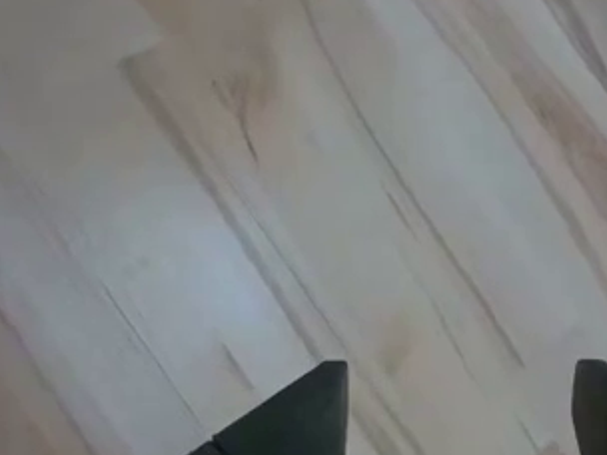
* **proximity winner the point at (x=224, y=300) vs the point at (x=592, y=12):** The point at (x=224, y=300)
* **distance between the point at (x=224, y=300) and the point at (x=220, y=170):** 5.0 centimeters
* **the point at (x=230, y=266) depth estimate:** 24.1 centimeters
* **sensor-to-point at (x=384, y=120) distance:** 27.4 centimeters
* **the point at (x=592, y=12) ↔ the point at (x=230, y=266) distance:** 22.9 centimeters
